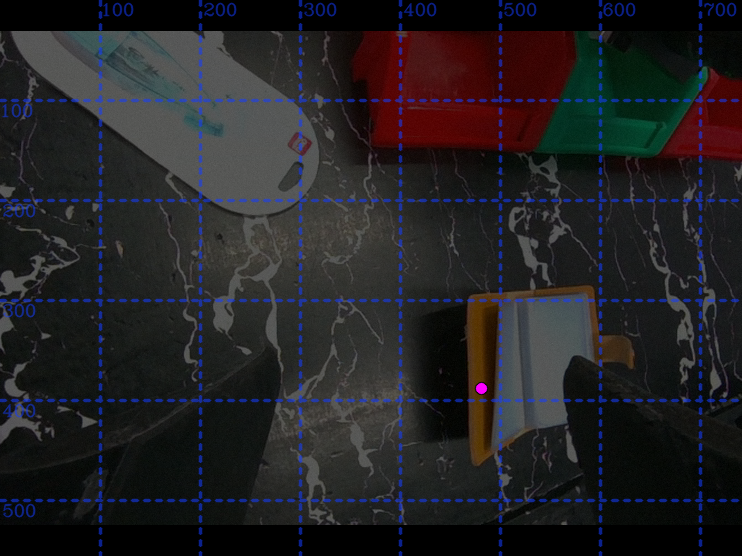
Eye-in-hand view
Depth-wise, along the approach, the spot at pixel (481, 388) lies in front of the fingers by 0.067 m.
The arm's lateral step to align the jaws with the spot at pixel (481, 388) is 0.037 m right.
